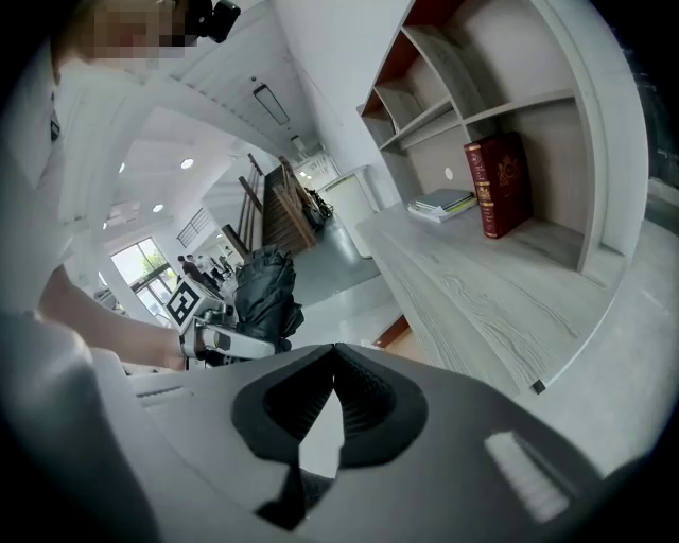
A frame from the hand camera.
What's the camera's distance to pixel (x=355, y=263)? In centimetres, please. 153.2
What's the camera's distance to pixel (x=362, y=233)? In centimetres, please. 81.3
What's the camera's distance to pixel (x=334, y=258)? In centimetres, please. 192.9
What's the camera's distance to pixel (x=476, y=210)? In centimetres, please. 42.3
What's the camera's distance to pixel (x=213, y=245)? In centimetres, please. 543.4
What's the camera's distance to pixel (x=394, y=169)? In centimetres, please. 78.6
